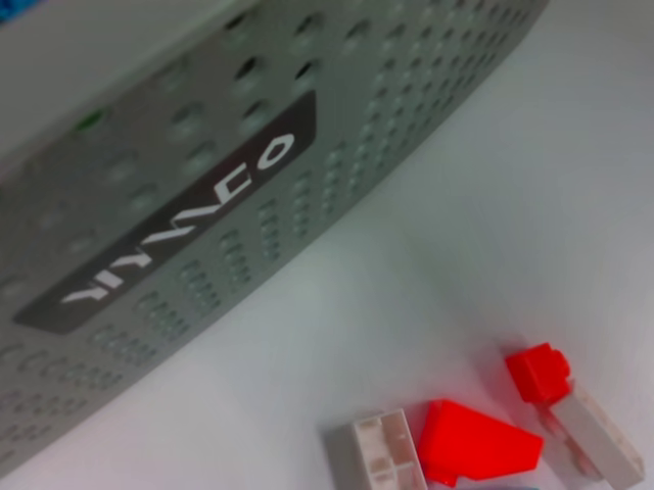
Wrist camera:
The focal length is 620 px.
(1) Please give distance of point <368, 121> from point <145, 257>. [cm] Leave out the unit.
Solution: 6
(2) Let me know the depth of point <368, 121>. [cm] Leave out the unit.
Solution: 14
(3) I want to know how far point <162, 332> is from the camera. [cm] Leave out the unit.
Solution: 15
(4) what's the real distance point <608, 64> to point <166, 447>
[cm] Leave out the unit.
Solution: 20
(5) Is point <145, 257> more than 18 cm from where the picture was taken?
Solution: No.
